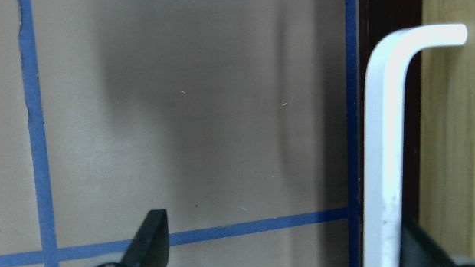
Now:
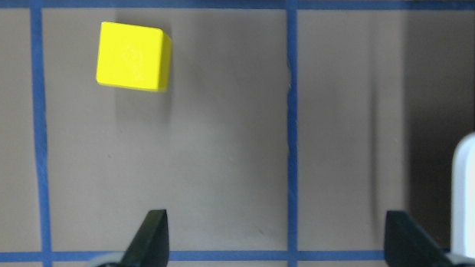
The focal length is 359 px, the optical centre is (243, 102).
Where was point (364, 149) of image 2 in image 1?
[138, 108]
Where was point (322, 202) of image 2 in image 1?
[87, 183]
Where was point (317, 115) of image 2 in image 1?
[67, 65]
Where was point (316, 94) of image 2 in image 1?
[62, 36]
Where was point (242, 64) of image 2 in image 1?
out of view
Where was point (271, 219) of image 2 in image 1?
[14, 212]
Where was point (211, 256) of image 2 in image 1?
out of view
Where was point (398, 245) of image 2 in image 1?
on the gripper
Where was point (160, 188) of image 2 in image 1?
out of view
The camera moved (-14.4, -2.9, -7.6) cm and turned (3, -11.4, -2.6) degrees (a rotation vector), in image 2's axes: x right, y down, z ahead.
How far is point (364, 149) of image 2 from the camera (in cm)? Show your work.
Match in image 1: (138, 108)
Lens distortion: small
Corrected for the turn = (138, 108) rotated by (-3, 11.4, 2.6) degrees = (211, 123)
Shift in x = 211 - 364 = -153 px
Pixels from centre = 211 - 243 = -32 px
Depth = (focal length * move right - pixels from centre * move ahead) / shift = (359 * (-14.4) - (-32) * (-7.6)) / (-153) = (-5169.6 - 243.2) / (-153) = -5412.8 / (-153) = 35.4 cm
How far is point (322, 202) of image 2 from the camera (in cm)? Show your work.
Match in image 1: (87, 183)
Lens distortion: small
Corrected for the turn = (87, 183) rotated by (-3, 11.4, 2.6) degrees = (161, 192)
Shift in x = 161 - 322 = -161 px
Pixels from centre = 161 - 243 = -82 px
Depth = (focal length * move right - pixels from centre * move ahead) / shift = (359 * (-14.4) - (-82) * (-7.6)) / (-161) = (-5169.6 - 623.2) / (-161) = -5792.8 / (-161) = 36.0 cm
